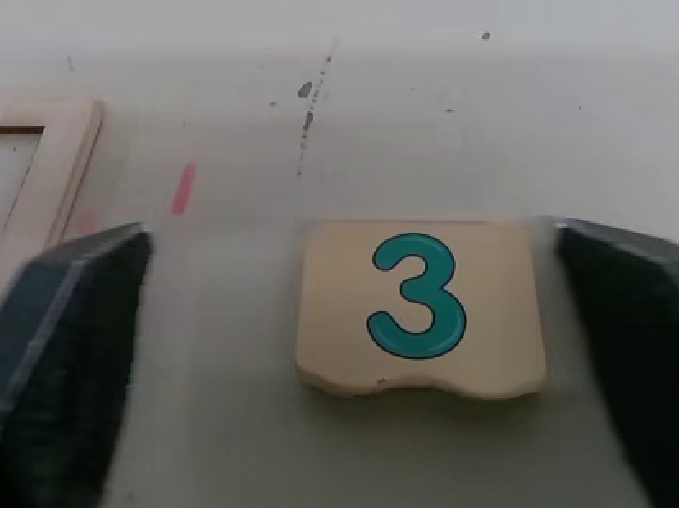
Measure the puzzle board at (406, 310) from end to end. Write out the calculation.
Actual size ≈ 3.6 cm
Edges: (300, 310), (537, 310)
Size in pixels = 537 − 300 = 237 px
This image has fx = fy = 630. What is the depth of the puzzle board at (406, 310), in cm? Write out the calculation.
Distance from the camera = focal length × actual size / size in pixels = 630 × 3.6 / 237 = 9.6 cm
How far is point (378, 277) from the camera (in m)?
0.102
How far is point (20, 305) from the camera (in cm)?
6.9
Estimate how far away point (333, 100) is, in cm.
12.8
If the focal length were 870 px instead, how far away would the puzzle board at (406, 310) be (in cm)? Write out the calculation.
Distance from the camera = focal length × actual size / size in pixels = 870 × 3.6 / 237 = 13.2 cm
